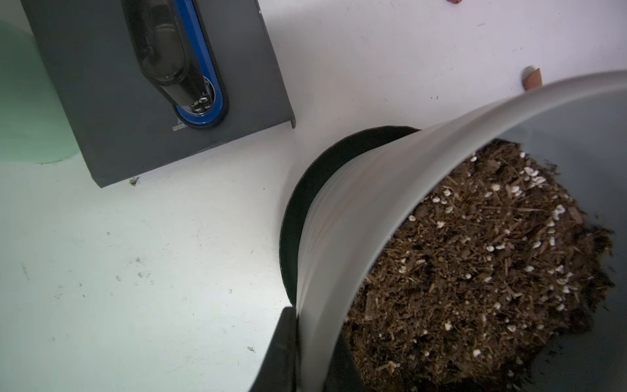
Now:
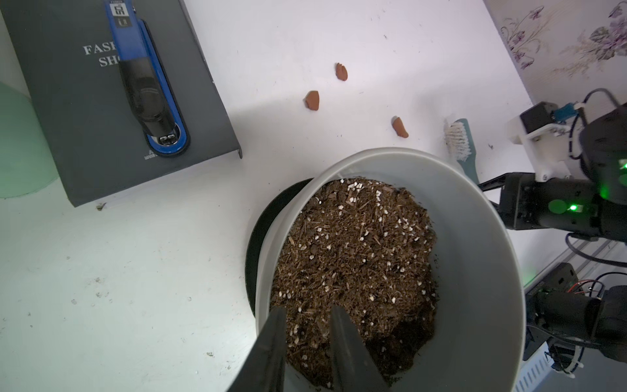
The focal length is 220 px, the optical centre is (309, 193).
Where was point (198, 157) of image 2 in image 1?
[239, 130]
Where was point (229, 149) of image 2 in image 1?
[279, 119]
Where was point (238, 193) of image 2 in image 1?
[288, 175]
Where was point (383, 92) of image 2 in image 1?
[519, 24]
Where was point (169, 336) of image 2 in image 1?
[210, 325]
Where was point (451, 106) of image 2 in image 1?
out of view
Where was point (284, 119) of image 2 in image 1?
[356, 69]
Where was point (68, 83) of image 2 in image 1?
[74, 17]
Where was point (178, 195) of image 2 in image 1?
[216, 172]
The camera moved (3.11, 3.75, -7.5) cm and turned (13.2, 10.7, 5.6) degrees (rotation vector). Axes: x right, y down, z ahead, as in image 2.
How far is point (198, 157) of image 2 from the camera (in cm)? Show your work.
Same point in image 1: (239, 130)
Lens distortion: small
Corrected for the turn = (239, 130) rotated by (-13.2, -10.7, -5.6) degrees = (190, 189)
Disparity in y = 189 - 157 = 32 px
Pixels from centre = 189 - 193 = -4 px
Depth = (focal length × move down - pixels from centre × move ahead) / disparity = (220 × 3.75 - (-4) × (-7.5)) / 32 = (825 - 30) / 32 = 795 / 32 = 24.8 cm
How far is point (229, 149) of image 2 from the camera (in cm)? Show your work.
Same point in image 1: (279, 119)
Lens distortion: small
Corrected for the turn = (279, 119) rotated by (-13.2, -10.7, -5.6) degrees = (233, 175)
Disparity in y = 175 - 149 = 26 px
Pixels from centre = 175 - 193 = -18 px
Depth = (focal length × move down - pixels from centre × move ahead) / disparity = (220 × 3.75 - (-18) × (-7.5)) / 26 = (825 - 135) / 26 = 690 / 26 = 26.5 cm
